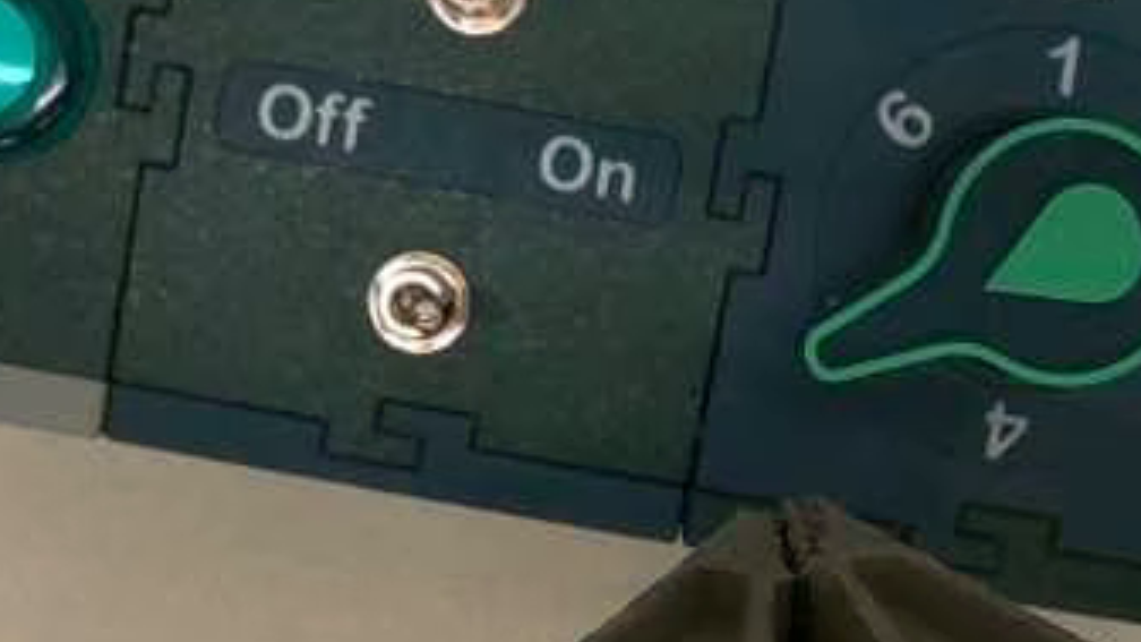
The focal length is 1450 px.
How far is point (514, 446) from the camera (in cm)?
23.9
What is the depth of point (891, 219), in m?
0.235
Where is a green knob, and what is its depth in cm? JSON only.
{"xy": [1003, 270], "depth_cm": 22.8}
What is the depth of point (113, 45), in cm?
23.5
